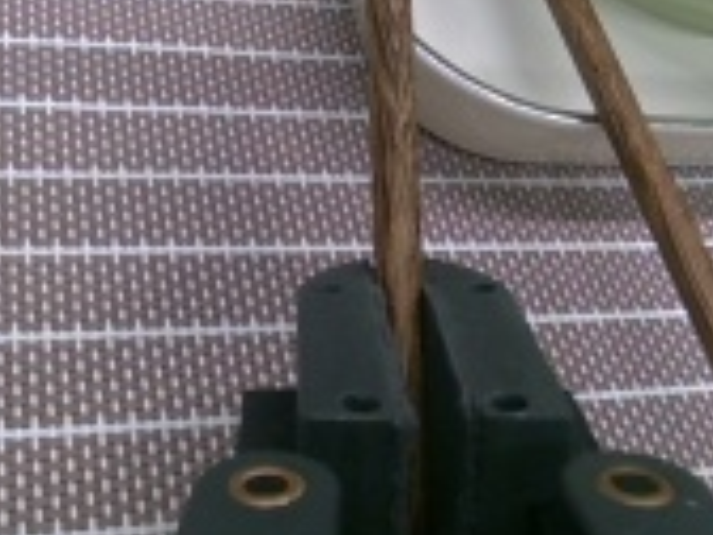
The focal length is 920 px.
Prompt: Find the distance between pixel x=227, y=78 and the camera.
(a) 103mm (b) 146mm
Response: (b) 146mm

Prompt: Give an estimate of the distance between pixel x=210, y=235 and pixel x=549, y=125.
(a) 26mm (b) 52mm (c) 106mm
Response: (b) 52mm

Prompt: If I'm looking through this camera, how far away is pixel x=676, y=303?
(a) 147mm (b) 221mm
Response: (a) 147mm

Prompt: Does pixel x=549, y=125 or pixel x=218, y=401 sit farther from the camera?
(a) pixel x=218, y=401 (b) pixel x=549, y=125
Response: (b) pixel x=549, y=125

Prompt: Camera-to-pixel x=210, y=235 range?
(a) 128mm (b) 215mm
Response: (a) 128mm

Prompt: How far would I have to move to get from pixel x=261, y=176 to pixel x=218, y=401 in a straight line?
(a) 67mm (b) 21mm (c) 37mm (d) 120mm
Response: (c) 37mm

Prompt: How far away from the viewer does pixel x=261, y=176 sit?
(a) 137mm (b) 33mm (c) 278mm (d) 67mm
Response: (a) 137mm

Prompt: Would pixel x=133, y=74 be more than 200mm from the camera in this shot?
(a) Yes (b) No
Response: (b) No

